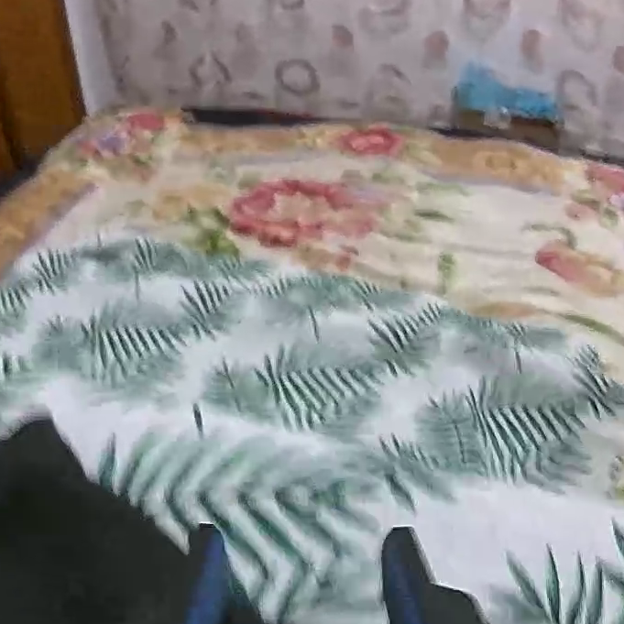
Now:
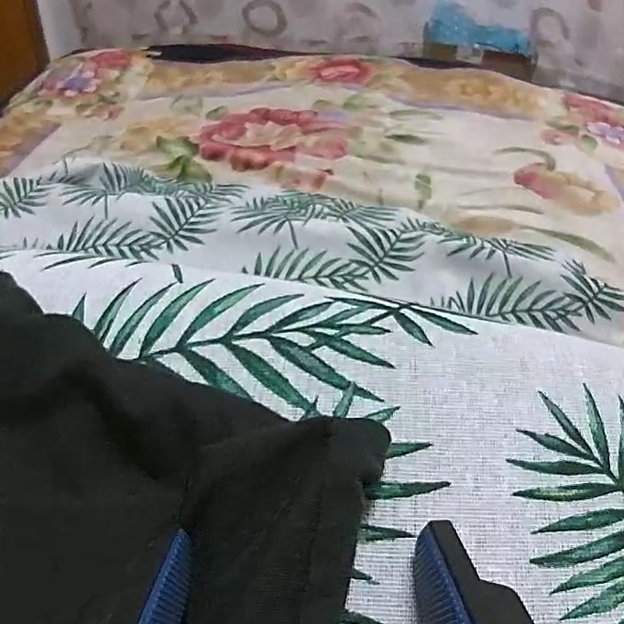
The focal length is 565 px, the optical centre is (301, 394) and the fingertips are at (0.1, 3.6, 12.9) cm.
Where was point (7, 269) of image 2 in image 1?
[47, 404]
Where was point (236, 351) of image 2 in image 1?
[245, 513]
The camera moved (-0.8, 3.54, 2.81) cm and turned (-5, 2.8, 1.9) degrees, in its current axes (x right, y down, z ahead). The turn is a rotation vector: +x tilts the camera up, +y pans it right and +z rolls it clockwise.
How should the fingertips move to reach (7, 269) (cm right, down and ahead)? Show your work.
Match in image 1: (47, 404)
Lens distortion: too large to triangulate
Estimated depth ≈ 20.1 cm
Right of the camera ≈ -11.8 cm
Down from the camera ≈ -5.0 cm
From the fingertips = (right, down, depth) - fingertips = (-11.8, -5.0, 20.1) - (0.1, 3.6, 12.9) = (-11.9, -8.6, 7.2) cm
Between the fingers? no
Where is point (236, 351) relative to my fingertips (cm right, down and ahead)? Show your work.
Match in image 1: (245, 513)
Lens distortion: small
With the camera's turn undone = (245, 513) rotated by (5, -2.8, -1.9) degrees = (221, 465)
Parallax in y = 465 - 351 = 114 px
Pixels from centre = 465 - 394 = 71 px
Depth = (focal length · move down - pixels from centre · move ahead) / parallax = (565 · 3.54 - 71 · 2.81) / 114 = (2000.1 - 199.51) / 114 = 1800.59 / 114 = 15.8 cm
Right of the camera = (x - centre x) · depth / focal length = (236 - 301) · 15.8 / 565 = -1.8 cm
Down from the camera = (y - centre y) · depth / focal length = (351 - 394) · 15.8 / 565 = -1.2 cm
From the fingertips = (right, down, depth) - fingertips = (-1.8, -1.2, 15.8) - (0.1, 3.6, 12.9) = (-1.9, -4.8, 2.9) cm
Between the fingers? no
